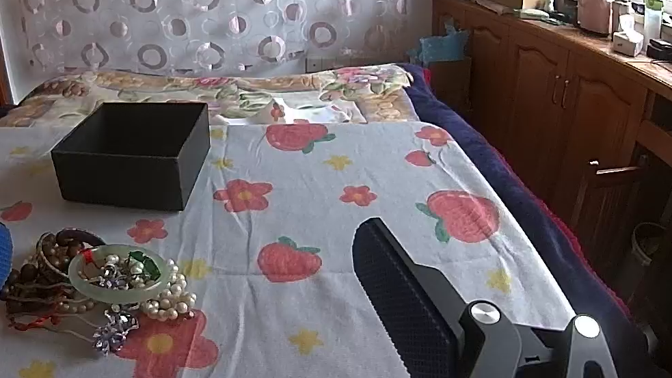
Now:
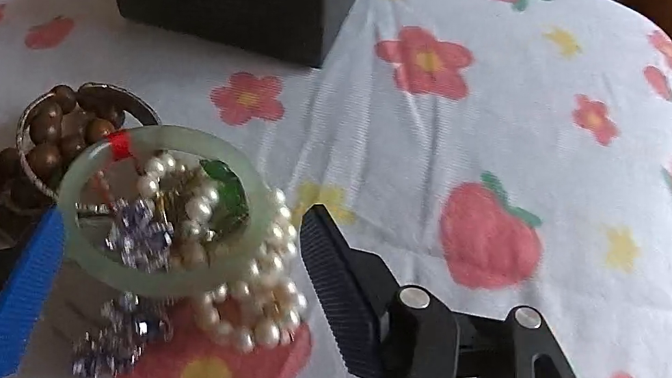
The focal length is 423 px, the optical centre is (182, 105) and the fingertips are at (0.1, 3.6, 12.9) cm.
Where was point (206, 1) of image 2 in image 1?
[116, 184]
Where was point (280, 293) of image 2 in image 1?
[183, 295]
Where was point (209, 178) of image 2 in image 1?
[137, 261]
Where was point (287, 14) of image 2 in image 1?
[161, 186]
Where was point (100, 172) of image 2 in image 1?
[85, 263]
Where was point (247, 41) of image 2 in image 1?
[140, 204]
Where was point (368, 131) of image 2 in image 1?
[213, 234]
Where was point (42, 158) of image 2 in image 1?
[53, 262]
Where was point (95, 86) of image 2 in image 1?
[67, 231]
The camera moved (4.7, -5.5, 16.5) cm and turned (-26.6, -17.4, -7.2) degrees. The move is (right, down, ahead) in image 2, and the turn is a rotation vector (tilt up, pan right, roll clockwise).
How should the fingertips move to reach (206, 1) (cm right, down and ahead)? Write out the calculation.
Same point in image 1: (116, 184)
Lens distortion: too large to triangulate
Estimated depth ≈ 20.6 cm
Right of the camera = (x − centre x) × depth ÷ focal length = (206 − 182) × 20.6 ÷ 423 = 1.2 cm
Down from the camera = (y − centre y) × depth ÷ focal length = (1 − 105) × 20.6 ÷ 423 = -5.1 cm
From the fingertips = (right, down, depth) − fingertips = (1.2, -5.1, 20.6) − (0.1, 3.6, 12.9) = (1.1, -8.7, 7.7) cm
Would closing now pinch that exact spot? no
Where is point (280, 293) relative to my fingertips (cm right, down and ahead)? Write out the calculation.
Same point in image 1: (183, 295)
Lens distortion: large, but it has little effect on this depth
Without the rotation = (183, 295) rotated by (26.6, 17.4, 7.2) degrees = (300, 96)
Parallax in y = 96 − 293 = -197 px
Pixels from centre = 96 − 105 = -9 px
Depth = (focal length × move down − pixels from centre × move ahead) ÷ parallax = (423 × (-5.5) − (-9) × 16.5) ÷ (-197) = (-2326.5 − (-148.5)) ÷ (-197) = -2178 ÷ (-197) = 11.1 cm
Right of the camera ≈ 2.8 cm
Down from the camera ≈ 5.4 cm
From the fingertips = (right, down, depth) − fingertips = (2.8, 5.4, 11.1) − (0.1, 3.6, 12.9) = (2.7, 1.8, -1.8) cm
Would closing now pinch that exact spot? maybe
